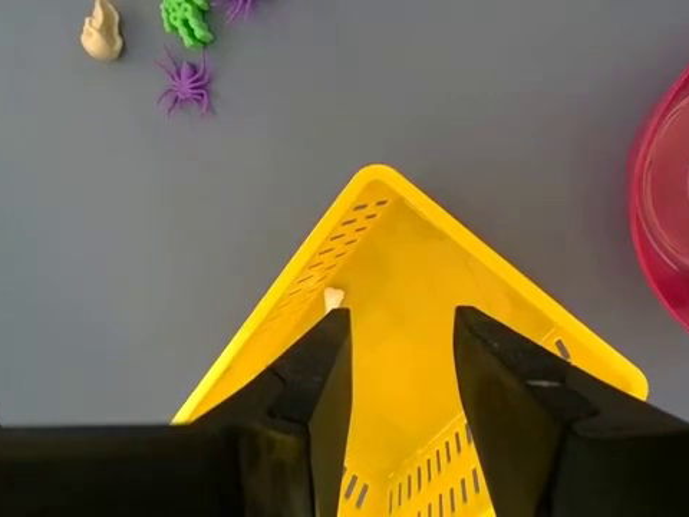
The distance between the camera and the yellow tray at 402,289 comes out to 20.8 centimetres.
The distance between the lens and point 157,219 is 23.5 centimetres.
Between point 0,302 and point 398,322, the one that lies farther from the camera is point 0,302.
In camera coordinates, point 503,474 has a depth of 7.9 centimetres.
